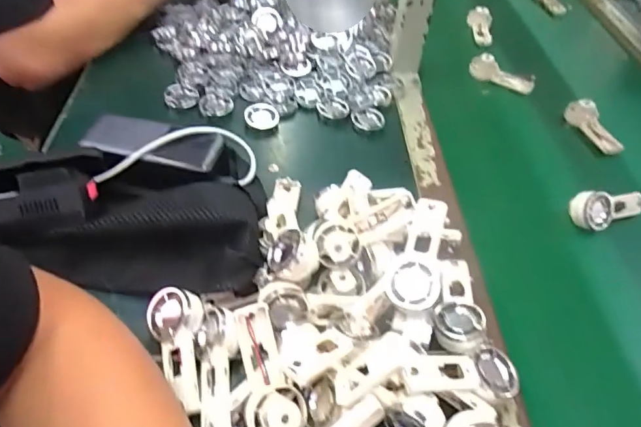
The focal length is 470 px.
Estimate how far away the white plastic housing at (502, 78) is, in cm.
69.3
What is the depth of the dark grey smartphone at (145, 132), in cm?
46.3
